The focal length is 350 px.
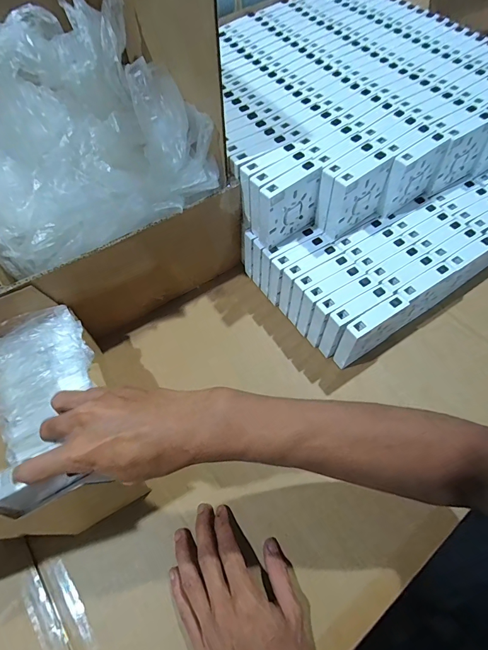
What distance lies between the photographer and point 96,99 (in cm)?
45.2

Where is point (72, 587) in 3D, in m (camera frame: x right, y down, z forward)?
(-0.173, 0.264, 0.354)

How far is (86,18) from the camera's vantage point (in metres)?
0.435

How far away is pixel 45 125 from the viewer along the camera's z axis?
0.403m

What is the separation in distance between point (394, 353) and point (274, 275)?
198mm

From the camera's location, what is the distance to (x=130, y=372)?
0.471 m

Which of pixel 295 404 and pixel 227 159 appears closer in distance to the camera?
pixel 295 404

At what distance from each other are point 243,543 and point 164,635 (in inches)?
4.17

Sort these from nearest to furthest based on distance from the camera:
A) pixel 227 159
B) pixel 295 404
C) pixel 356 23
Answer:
pixel 295 404
pixel 227 159
pixel 356 23

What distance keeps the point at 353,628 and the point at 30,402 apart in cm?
37.8

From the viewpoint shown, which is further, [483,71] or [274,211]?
[483,71]

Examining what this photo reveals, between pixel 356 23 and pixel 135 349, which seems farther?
pixel 356 23

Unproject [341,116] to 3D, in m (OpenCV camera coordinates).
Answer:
(0.132, -0.283, 0.478)

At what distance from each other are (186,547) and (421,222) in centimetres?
49.8

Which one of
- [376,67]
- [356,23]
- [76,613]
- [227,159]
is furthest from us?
[356,23]

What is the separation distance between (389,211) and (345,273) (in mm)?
125

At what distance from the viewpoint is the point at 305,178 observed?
42.1cm

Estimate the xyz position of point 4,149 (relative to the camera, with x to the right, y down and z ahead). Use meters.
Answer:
(-0.288, -0.211, 0.422)

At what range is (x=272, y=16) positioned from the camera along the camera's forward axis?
0.626 m

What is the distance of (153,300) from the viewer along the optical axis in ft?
1.707

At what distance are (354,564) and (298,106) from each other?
0.568 m

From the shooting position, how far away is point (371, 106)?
0.488 m

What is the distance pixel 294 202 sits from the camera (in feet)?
1.435
